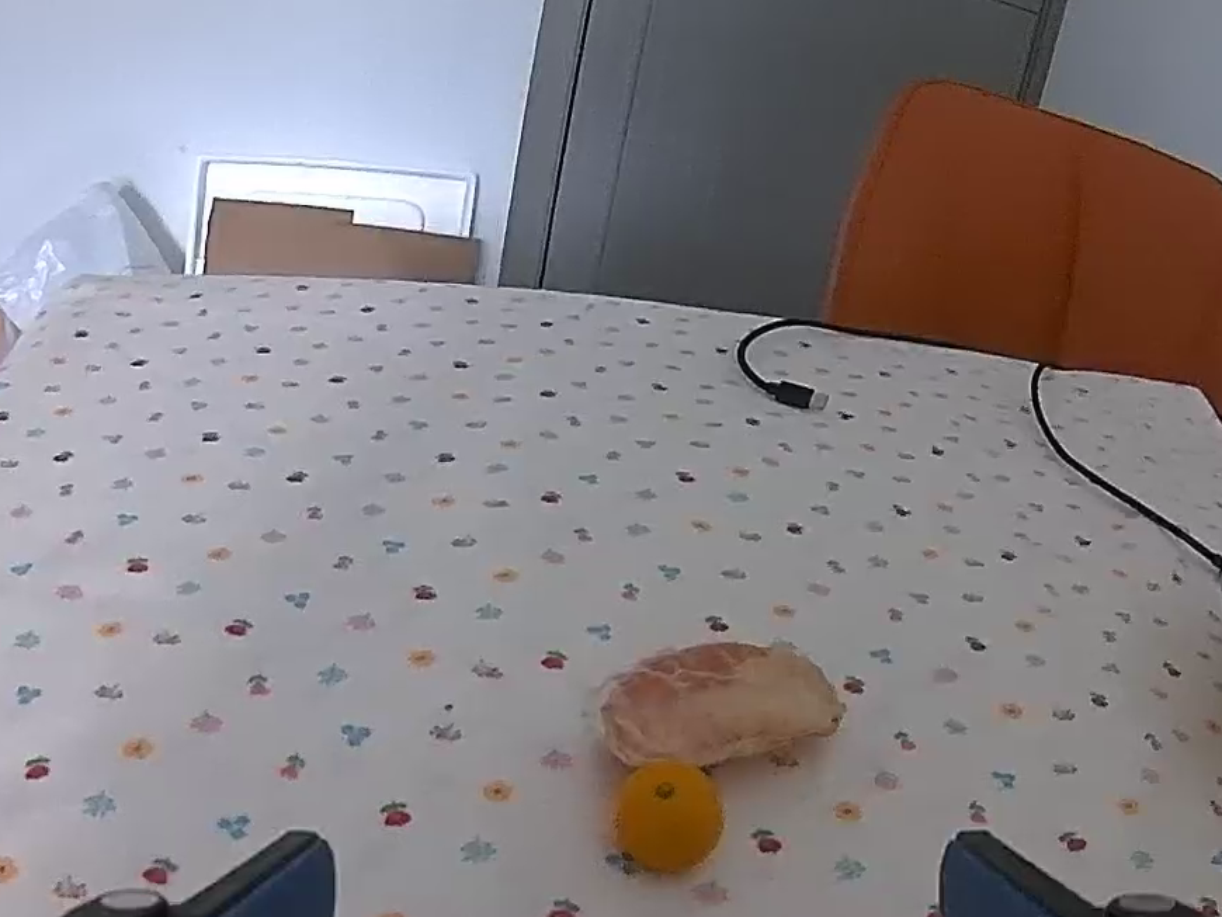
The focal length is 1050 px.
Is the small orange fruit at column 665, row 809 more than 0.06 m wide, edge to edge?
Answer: no
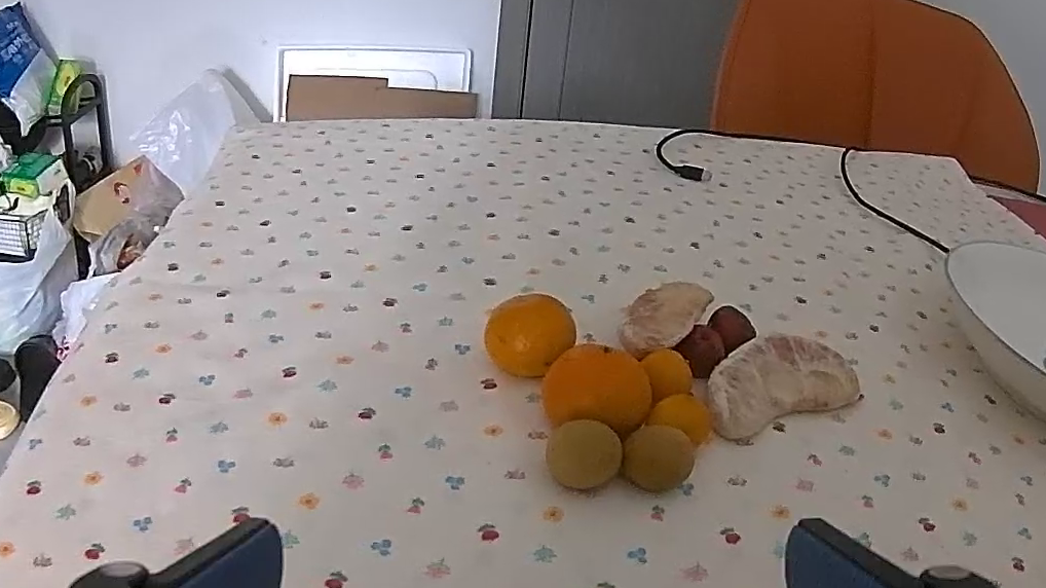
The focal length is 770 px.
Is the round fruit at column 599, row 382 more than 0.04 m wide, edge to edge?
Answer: no
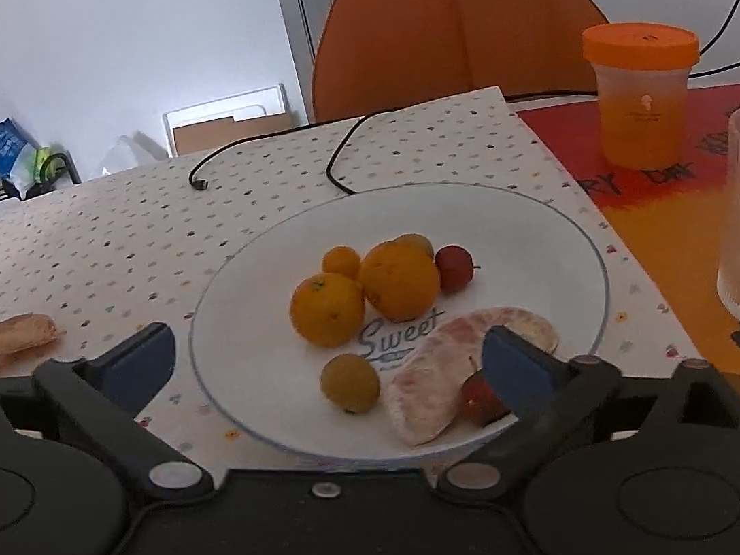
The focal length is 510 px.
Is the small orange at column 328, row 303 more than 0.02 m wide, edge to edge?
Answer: yes
